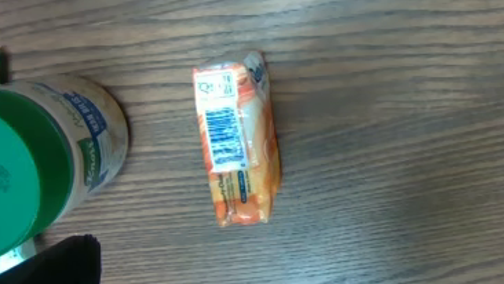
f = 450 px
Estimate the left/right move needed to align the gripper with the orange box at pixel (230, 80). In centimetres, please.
left 3.7
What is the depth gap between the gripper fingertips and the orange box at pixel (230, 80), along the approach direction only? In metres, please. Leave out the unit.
0.104
